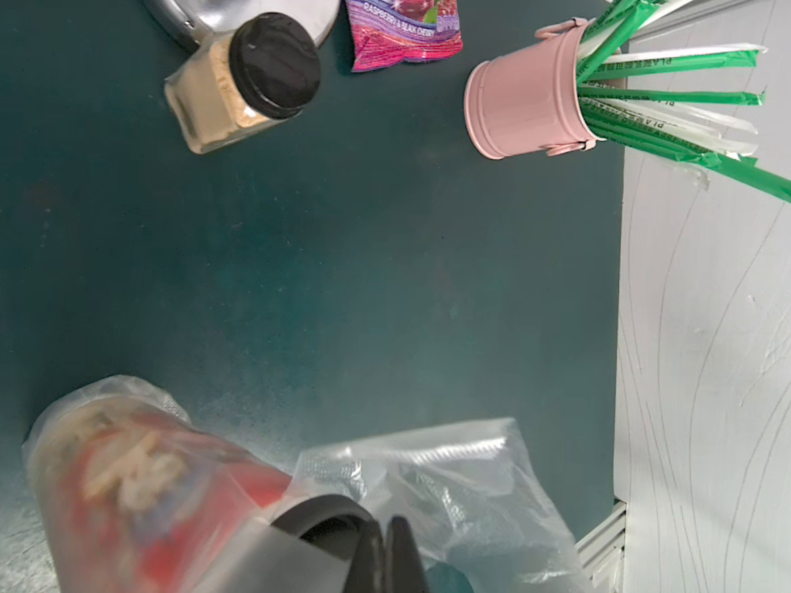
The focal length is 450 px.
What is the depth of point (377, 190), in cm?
38.1
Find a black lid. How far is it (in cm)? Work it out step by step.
Position in the image: (275, 65)
Opposite edges: (236, 85), (315, 46)
Apparent size = √((315 − 236)² + (85 − 46)²) = 88 px
True size ≈ 4.2 cm
Depth = focal length × true size ÷ apparent size = 450 × 4.2 ÷ 88 = 21.5 cm
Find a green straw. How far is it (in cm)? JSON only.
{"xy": [594, 91], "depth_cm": 38.4}
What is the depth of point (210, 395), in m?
0.302
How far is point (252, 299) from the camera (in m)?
0.317
